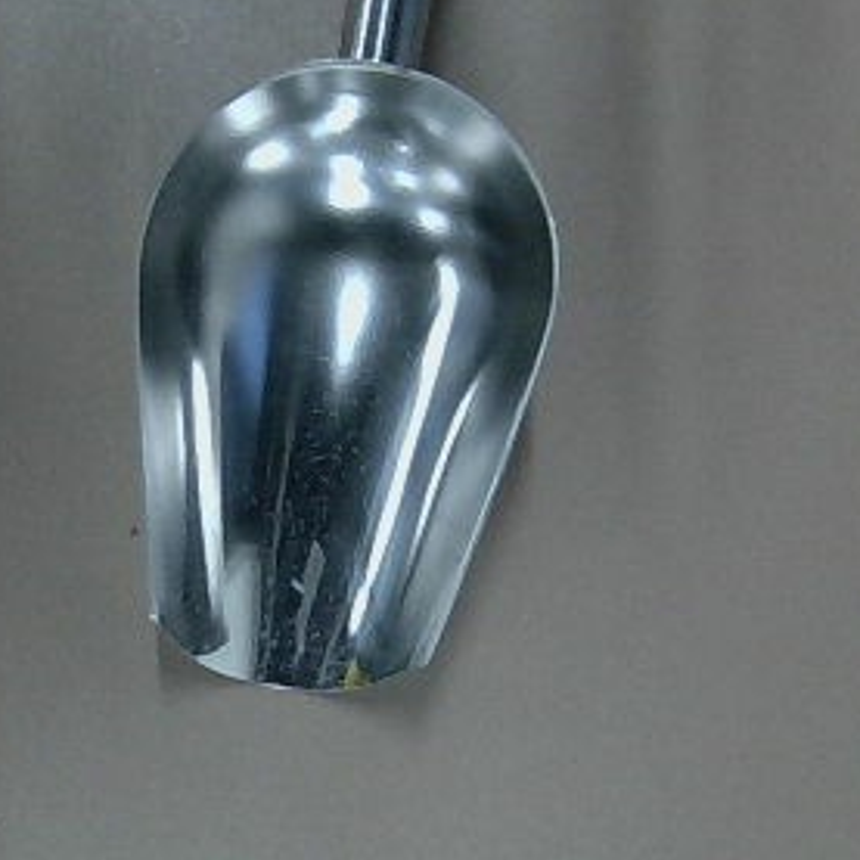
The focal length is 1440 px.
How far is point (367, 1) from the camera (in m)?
0.33
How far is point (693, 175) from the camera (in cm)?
37.5
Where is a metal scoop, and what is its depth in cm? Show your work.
Pixel: (349, 274)
Edge pixels: (347, 23), (347, 687)
Size in the image = 687 - 23 = 664 px
Physical size ≈ 15.9 cm
Depth = focal length * physical size / size in the image = 1440 * 15.9 / 664 = 34.5 cm
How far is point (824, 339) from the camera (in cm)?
37.7
